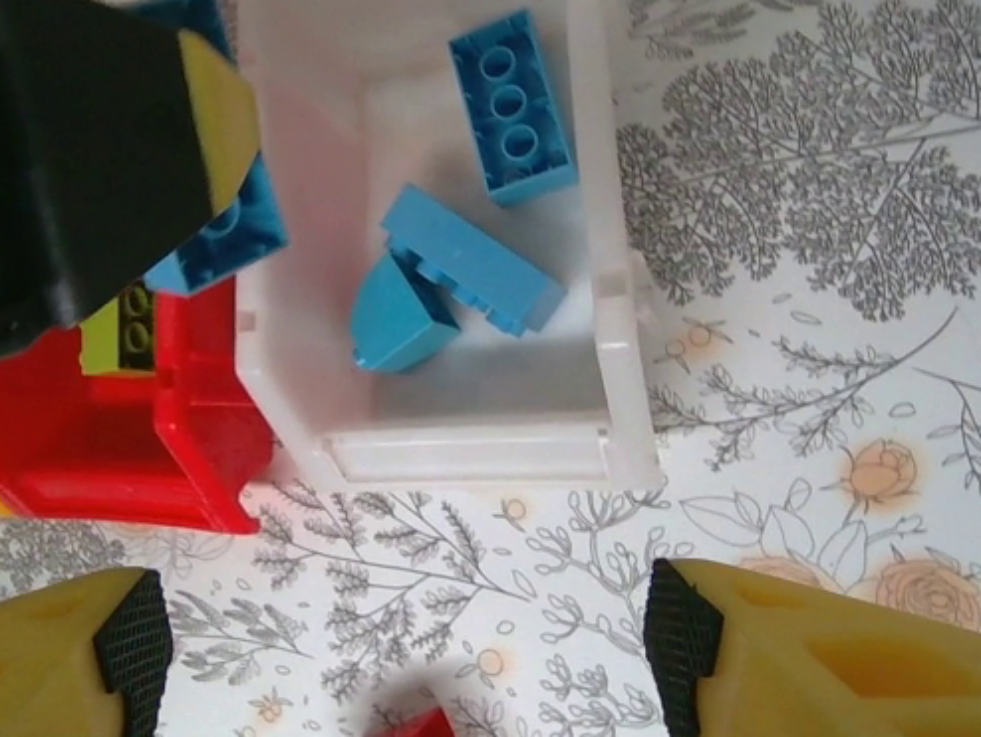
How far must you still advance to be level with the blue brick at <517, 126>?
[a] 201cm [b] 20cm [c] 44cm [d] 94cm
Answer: b
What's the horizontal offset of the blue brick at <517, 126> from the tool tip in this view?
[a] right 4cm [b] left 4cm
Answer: a
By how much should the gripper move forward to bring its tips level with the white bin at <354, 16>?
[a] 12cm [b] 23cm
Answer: b
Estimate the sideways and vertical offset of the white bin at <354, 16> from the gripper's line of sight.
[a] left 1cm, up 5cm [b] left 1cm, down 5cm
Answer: a
